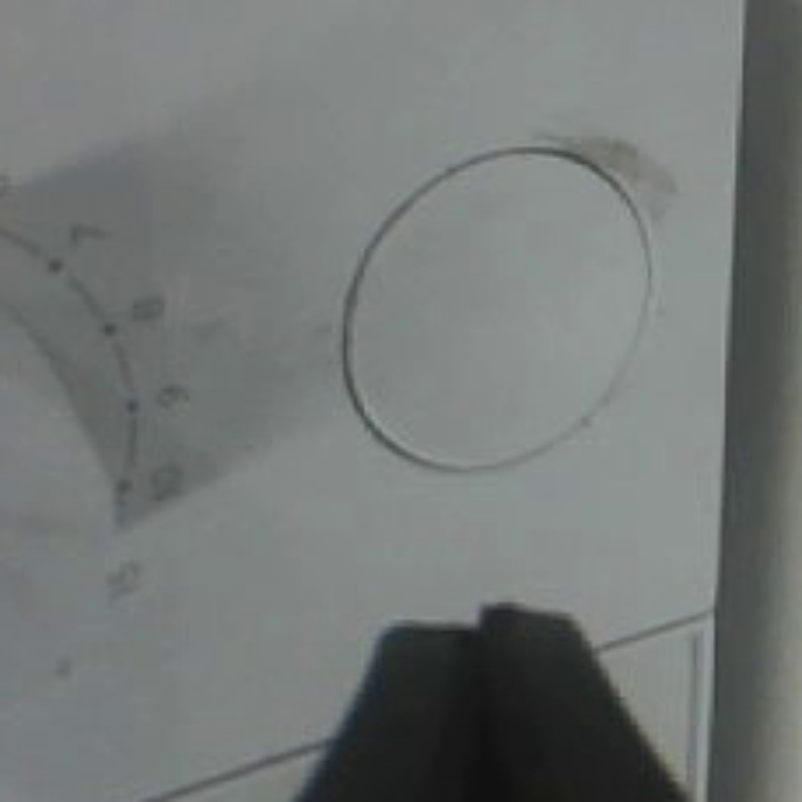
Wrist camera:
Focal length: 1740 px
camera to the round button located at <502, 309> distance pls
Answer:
18 centimetres.
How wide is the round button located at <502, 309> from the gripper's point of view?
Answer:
4 centimetres.
